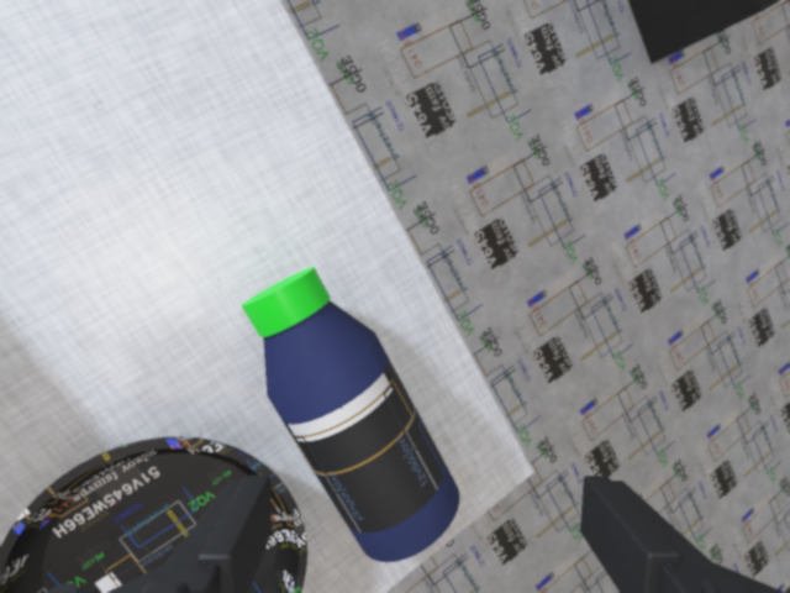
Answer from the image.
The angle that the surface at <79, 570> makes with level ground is 0 degrees.
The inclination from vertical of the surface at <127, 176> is 90 degrees.
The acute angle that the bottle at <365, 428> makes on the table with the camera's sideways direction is 62 degrees.
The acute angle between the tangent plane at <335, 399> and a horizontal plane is 8 degrees.
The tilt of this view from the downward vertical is 19 degrees.
